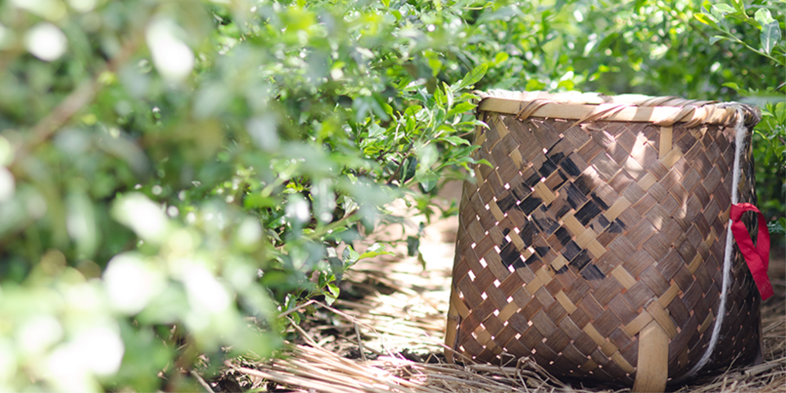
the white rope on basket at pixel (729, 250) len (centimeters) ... 33.0
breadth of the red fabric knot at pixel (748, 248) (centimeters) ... 3.8
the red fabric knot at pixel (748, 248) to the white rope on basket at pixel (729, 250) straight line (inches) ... 1.0
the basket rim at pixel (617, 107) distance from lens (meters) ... 0.738
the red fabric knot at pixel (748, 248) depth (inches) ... 31.1
